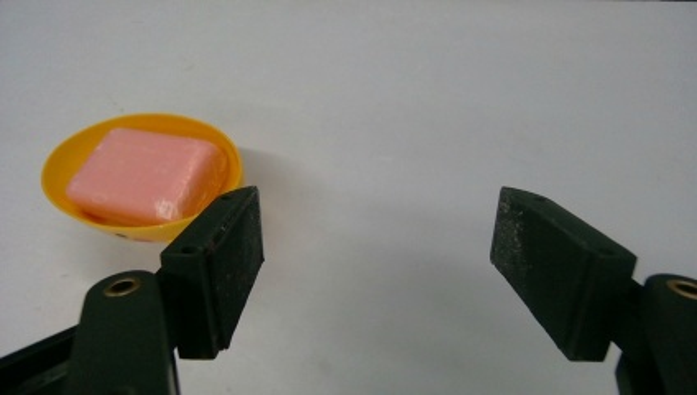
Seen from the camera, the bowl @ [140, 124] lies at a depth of 21.9 cm.
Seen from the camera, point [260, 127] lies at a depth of 27.4 cm.
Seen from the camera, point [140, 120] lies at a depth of 21.9 cm.
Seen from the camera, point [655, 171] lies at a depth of 20.8 cm.
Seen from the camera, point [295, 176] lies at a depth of 24.4 cm.
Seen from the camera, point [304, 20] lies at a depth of 34.3 cm.
